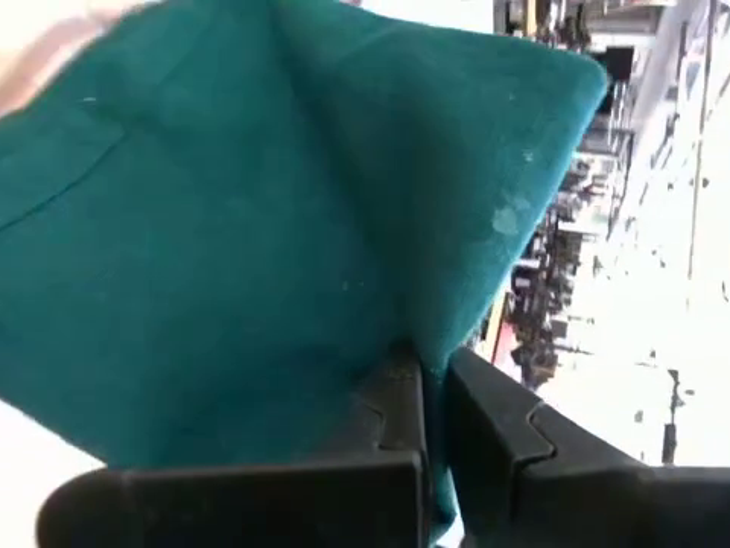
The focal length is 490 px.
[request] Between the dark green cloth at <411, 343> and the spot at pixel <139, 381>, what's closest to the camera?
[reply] dark green cloth at <411, 343>
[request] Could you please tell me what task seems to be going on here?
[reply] Handling or folding fabric
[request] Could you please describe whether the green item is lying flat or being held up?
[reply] Held up, partly creased
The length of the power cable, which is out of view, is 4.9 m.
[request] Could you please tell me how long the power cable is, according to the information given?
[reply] The power cable is 4.9 m long.
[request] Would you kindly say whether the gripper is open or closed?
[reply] The gripper is closed, pinching the material between its fingers.
